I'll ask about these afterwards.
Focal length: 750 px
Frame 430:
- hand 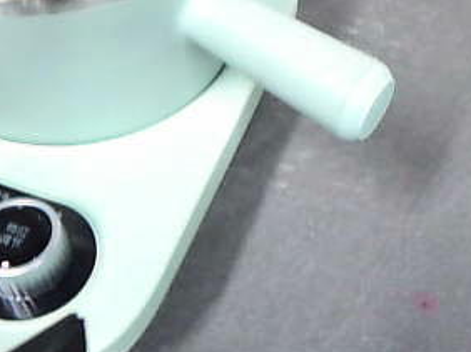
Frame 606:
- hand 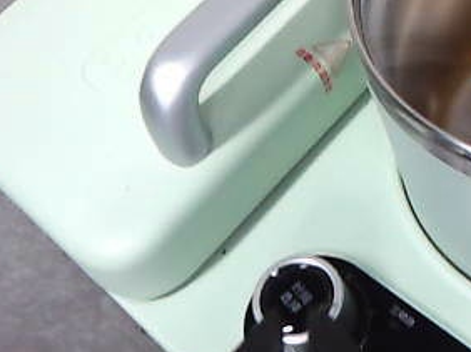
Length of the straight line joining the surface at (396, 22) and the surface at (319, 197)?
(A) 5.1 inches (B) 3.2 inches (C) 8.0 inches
B
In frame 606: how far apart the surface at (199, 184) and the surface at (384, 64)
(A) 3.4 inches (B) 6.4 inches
A
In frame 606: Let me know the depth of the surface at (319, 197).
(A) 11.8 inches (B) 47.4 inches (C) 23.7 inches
A
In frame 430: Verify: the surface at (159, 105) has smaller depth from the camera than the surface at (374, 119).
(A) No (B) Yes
A
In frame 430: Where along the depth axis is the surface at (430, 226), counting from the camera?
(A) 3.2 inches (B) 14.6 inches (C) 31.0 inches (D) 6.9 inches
B
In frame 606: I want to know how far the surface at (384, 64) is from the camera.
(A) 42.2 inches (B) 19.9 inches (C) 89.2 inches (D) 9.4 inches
D
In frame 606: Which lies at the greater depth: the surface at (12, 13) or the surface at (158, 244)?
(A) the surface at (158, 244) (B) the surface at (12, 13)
B
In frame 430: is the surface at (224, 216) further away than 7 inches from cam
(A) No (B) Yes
B
